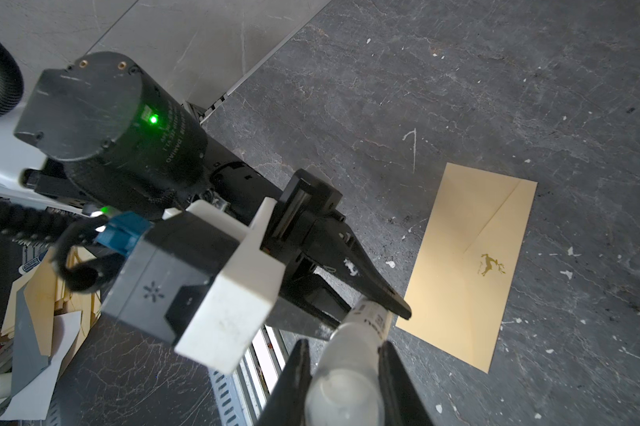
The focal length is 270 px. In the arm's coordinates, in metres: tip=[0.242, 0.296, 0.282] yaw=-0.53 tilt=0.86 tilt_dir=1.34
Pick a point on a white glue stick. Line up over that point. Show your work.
White glue stick: at (343, 399)
Going straight down, the gripper lands at: (343, 352)
Gap right in the picture ≈ 0.005 m
Gap up in the picture ≈ -0.007 m
Picture right, in the arm's axes = (cos(yaw), sin(yaw)) = (cos(-0.53), sin(-0.53)) = (0.863, -0.506)
Picture up, in the arm's axes = (-sin(yaw), cos(yaw)) = (0.506, 0.863)
Move = gap right × picture right + gap up × picture up = 0.005 × (0.863, -0.506) + (-0.007) × (0.506, 0.863) = (0.001, -0.009) m
Target = tip + move = (0.242, 0.296) + (0.001, -0.009) = (0.243, 0.287) m
Distance to move = √(0.001² + (-0.009)²) = 0.009 m
Lined up to begin with (within 0.02 m)? 0.009 < 0.02, so yes
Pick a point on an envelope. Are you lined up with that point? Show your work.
Envelope: at (461, 277)
Going straight down, the gripper lands at: (343, 352)
Gap right in the picture ≈ 0.063 m
Gap up in the picture ≈ 0.041 m
Picture right, in the arm's axes = (cos(yaw), sin(yaw)) = (cos(-0.53), sin(-0.53)) = (0.863, -0.506)
Picture up, in the arm's axes = (-sin(yaw), cos(yaw)) = (0.506, 0.863)
Move = gap right × picture right + gap up × picture up = 0.063 × (0.863, -0.506) + 0.041 × (0.506, 0.863) = (0.075, 0.004) m
Target = tip + move = (0.242, 0.296) + (0.075, 0.004) = (0.317, 0.300) m
Distance to move = √(0.075² + 0.004²) = 0.075 m
Lined up (within 0.02 m)? 0.075 ≥ 0.02, so no
